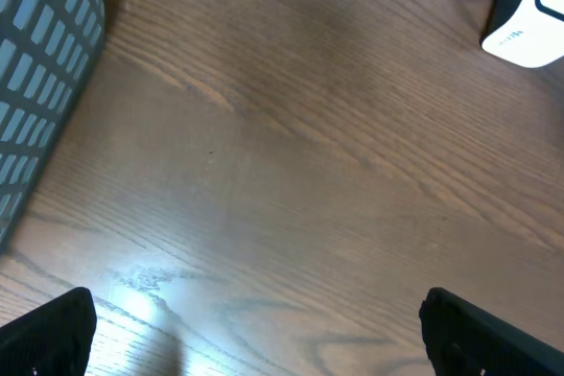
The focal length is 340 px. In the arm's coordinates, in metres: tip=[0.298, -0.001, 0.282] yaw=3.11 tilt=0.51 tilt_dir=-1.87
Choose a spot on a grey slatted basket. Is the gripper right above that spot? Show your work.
Grey slatted basket: at (9, 51)
Going straight down, the gripper lands at: (216, 227)
Gap right in the image ~ -0.138 m
Gap up in the image ~ 0.124 m
Image right, in the arm's axes = (cos(yaw), sin(yaw)) = (cos(3.11), sin(3.11)) = (-1.000, 0.032)
Image up, in the arm's axes = (-sin(yaw), cos(yaw)) = (-0.032, -1.000)
Move = gap right * image right + gap up * image up = -0.138 * (-1.000, 0.032) + 0.124 * (-0.032, -1.000) = (0.134, -0.128) m
New position = tip + move = (0.298, -0.001) + (0.134, -0.128) = (0.432, -0.129) m
Length of the move = sqrt(0.134**2 + (-0.128)**2) = 0.185 m
Lined up (within 0.02 m)? 0.185 >= 0.02, so no
